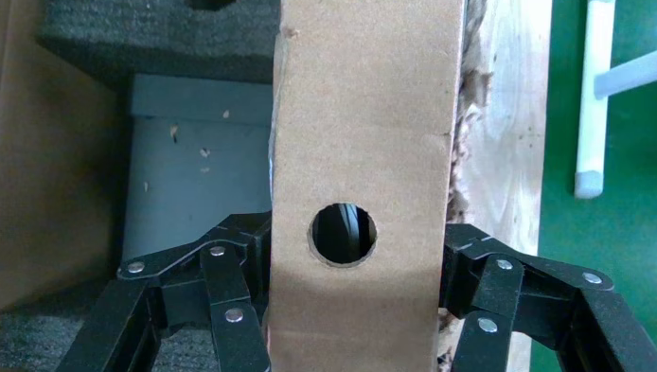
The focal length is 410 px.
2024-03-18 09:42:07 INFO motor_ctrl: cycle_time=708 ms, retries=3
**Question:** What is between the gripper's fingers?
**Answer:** A brown cardboard piece with a round hole

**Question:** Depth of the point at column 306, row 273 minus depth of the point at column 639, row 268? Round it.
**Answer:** around -33 centimetres

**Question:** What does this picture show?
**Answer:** A black two-fingered gripper is around a brown cardboard piece with a round hole, with a foam-lined box on the left and a green surface with a white rod-like object on the right.

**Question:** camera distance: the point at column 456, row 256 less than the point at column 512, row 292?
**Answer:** no

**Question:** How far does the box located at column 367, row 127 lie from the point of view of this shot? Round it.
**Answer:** around 11 centimetres

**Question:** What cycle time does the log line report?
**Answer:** 708 ms

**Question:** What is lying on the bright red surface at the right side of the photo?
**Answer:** The surface is green, not red; a white rod-like object lies on it.

